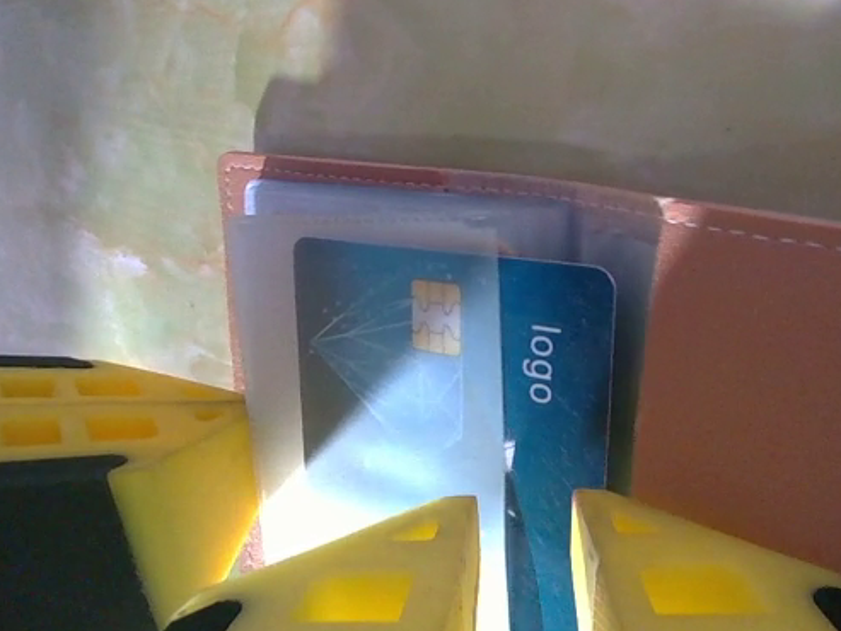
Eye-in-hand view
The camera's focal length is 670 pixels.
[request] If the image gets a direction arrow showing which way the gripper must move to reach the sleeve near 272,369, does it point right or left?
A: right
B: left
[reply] B
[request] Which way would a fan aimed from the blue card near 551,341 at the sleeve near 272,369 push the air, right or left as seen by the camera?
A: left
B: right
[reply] A
